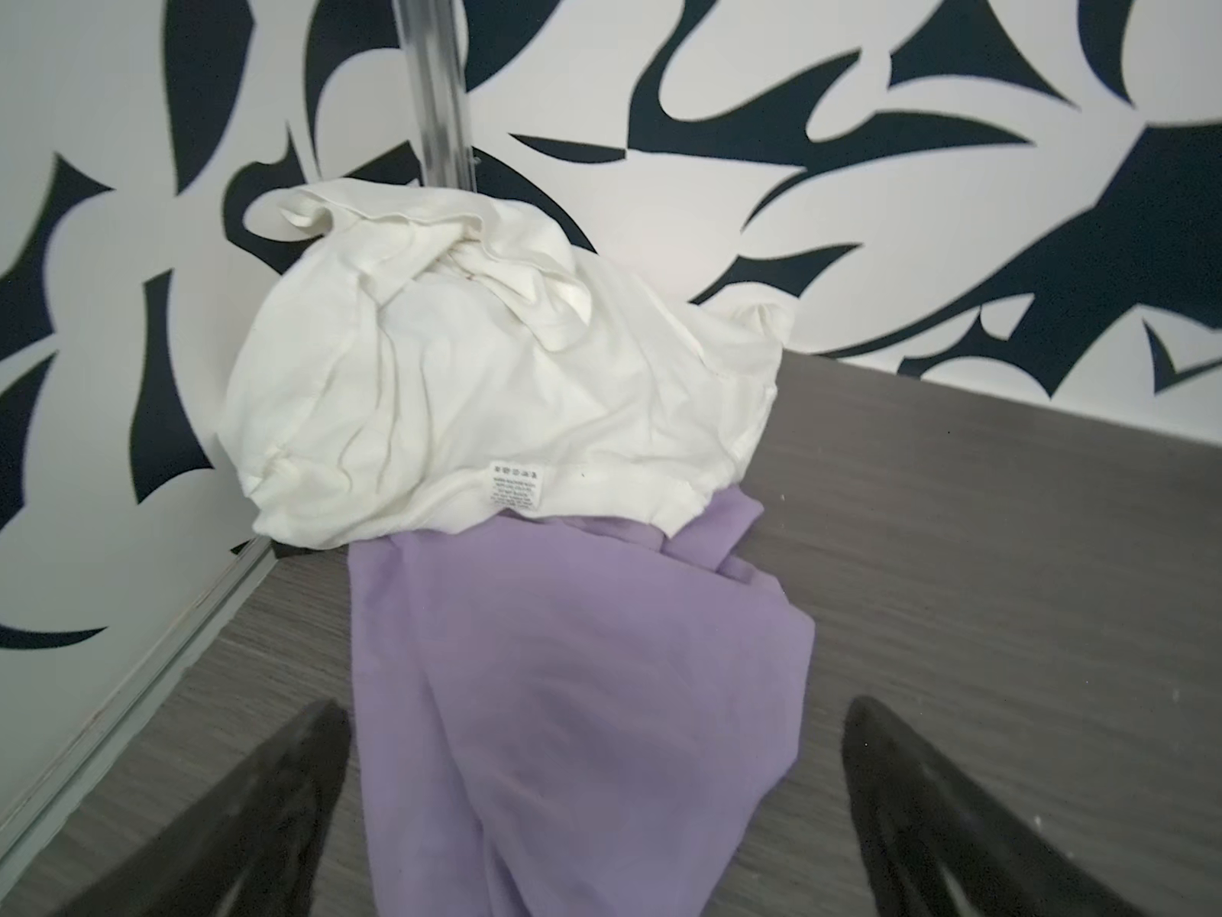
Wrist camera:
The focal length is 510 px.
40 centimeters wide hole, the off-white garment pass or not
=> yes
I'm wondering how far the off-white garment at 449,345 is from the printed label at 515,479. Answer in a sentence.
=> In the real scene, the printed label at 515,479 and the off-white garment at 449,345 are separated by 9.1 centimeters, point to point.
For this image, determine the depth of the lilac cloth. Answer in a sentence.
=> In this image, the depth of the lilac cloth is roughly 22.7 centimeters.
